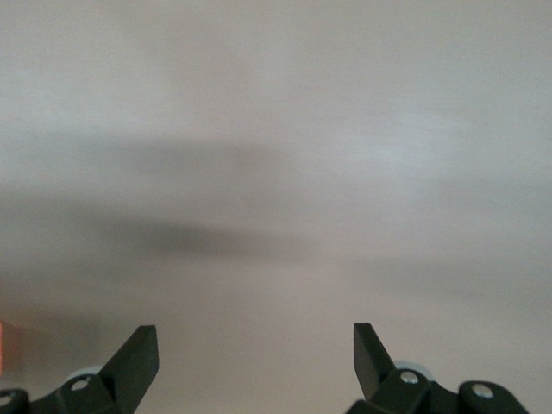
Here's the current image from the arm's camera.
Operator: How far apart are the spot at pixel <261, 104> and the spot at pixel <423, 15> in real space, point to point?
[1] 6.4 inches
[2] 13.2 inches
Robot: [1]
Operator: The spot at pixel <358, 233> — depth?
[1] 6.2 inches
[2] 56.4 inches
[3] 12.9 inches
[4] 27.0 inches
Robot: [3]
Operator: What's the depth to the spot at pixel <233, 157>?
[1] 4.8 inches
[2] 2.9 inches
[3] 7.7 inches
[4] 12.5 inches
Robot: [4]
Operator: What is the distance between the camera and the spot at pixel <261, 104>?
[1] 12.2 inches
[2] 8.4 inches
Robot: [1]
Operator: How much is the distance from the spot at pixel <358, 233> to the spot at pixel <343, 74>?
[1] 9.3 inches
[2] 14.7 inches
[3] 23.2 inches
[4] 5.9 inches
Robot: [4]
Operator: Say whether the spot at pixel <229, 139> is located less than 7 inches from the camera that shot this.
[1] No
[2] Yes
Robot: [1]
